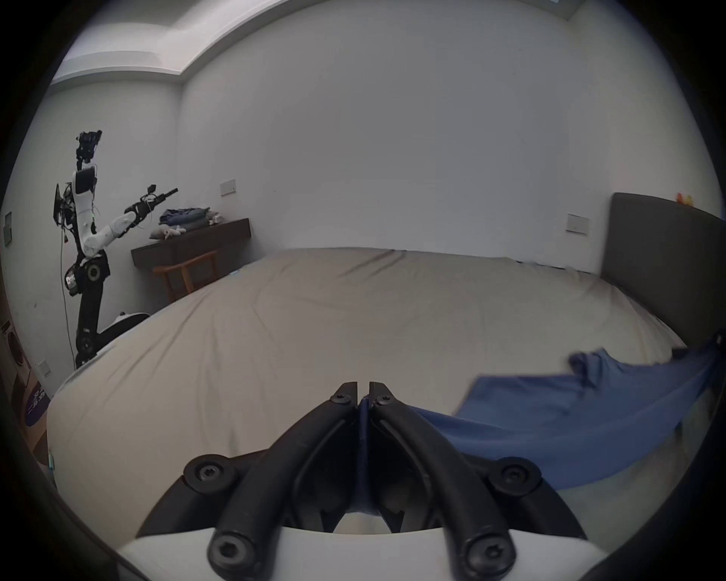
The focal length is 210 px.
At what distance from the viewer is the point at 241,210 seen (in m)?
1.26

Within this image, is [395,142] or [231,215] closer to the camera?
[395,142]

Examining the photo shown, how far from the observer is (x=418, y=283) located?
0.69 metres

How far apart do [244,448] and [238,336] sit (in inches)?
11.71

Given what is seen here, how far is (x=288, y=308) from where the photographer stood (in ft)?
1.90

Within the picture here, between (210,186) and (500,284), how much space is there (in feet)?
6.28

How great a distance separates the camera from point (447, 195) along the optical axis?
920 millimetres

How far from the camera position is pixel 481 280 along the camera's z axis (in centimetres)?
70.2

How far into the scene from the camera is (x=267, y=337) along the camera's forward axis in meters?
0.45

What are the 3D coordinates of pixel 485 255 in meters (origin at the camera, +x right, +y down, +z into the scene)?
(0.623, -0.183, 0.980)

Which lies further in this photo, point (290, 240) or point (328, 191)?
point (290, 240)

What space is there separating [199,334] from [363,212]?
36.05 inches

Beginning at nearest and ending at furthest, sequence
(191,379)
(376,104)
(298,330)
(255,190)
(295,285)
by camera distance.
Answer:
1. (191,379)
2. (298,330)
3. (295,285)
4. (376,104)
5. (255,190)

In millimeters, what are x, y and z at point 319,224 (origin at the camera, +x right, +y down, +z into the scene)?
(-246, -376, 1159)

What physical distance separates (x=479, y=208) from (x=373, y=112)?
0.71 meters

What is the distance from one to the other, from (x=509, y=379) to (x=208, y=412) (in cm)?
50.1

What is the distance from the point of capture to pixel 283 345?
0.43 m

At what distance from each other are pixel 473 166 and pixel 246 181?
4.391 feet

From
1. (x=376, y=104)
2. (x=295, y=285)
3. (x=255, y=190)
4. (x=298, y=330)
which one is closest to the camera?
(x=298, y=330)

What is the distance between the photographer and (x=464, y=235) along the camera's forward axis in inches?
38.29

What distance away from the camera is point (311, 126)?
93.0cm

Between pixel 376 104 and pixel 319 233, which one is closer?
pixel 376 104

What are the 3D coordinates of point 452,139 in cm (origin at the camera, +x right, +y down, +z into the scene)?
(42.1, -72.0, 79.4)
